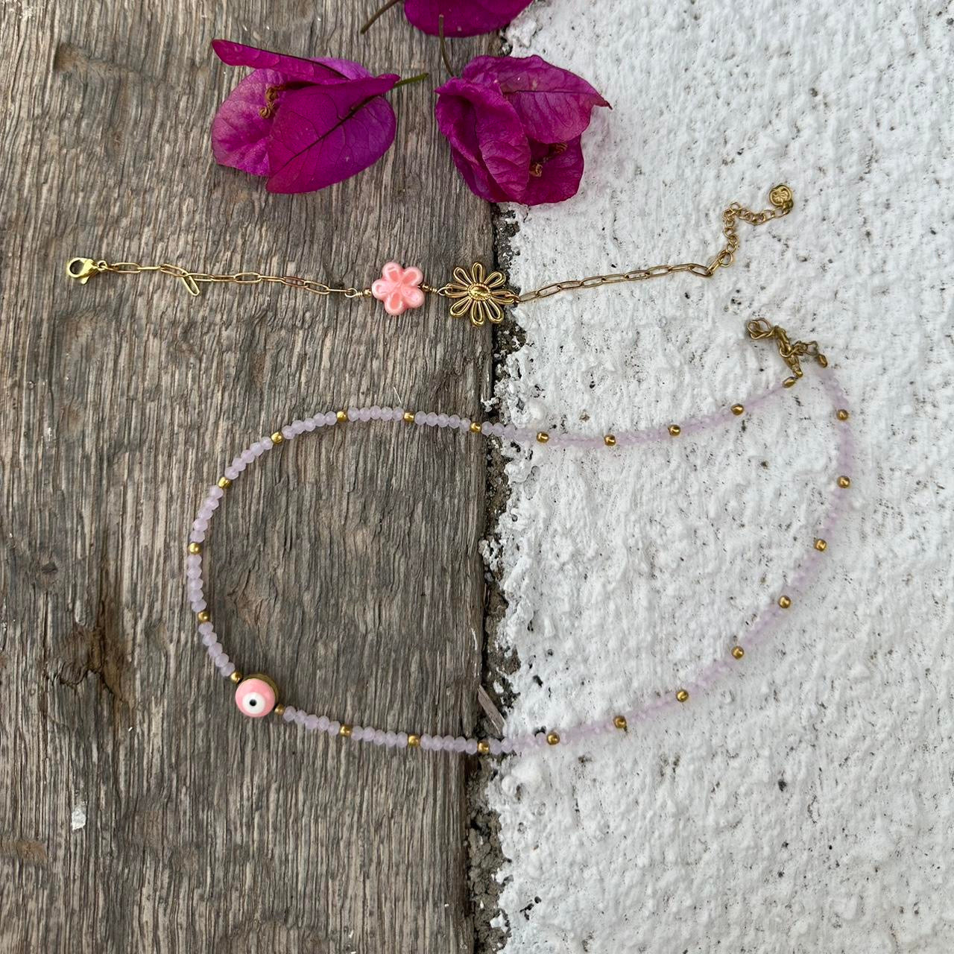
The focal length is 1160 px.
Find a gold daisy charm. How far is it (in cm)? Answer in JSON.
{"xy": [478, 295], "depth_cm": 31.6}
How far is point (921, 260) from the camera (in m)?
0.323
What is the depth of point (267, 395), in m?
0.310
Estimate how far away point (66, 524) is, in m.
0.299
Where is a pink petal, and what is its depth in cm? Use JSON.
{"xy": [288, 63], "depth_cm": 29.7}
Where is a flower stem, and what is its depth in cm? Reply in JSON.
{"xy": [443, 47], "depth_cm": 32.2}
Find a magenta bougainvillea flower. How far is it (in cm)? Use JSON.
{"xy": [302, 118], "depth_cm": 30.1}
